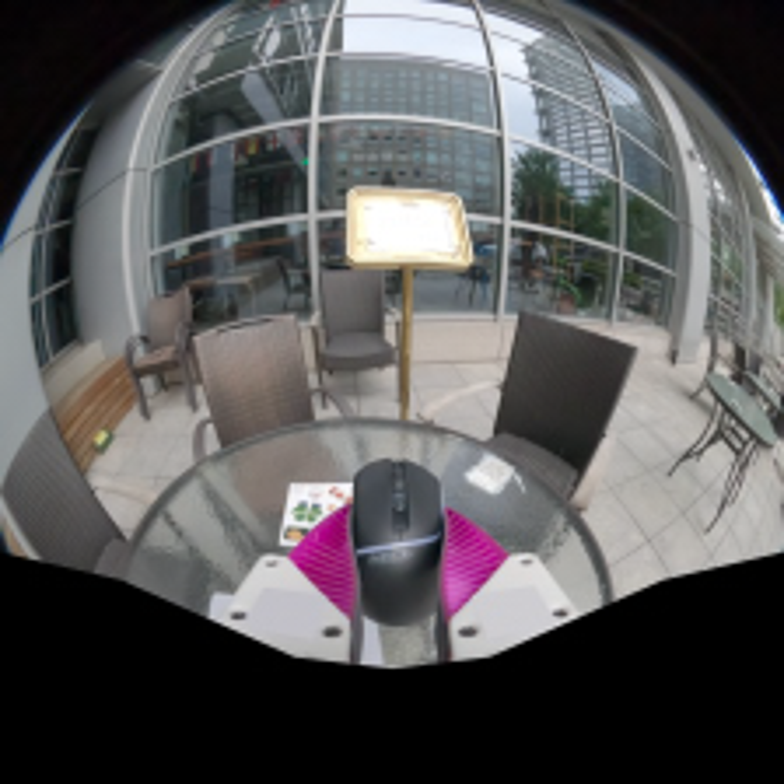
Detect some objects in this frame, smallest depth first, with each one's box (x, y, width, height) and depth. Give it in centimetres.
gold sign stand: [346, 186, 126, 234], 94.1 cm
brown wicker chair: [420, 312, 217, 196], 106.8 cm
brown wicker chair: [192, 315, 162, 147], 126.9 cm
brown wicker chair: [126, 287, 74, 133], 223.2 cm
brown wicker chair: [312, 270, 87, 115], 246.4 cm

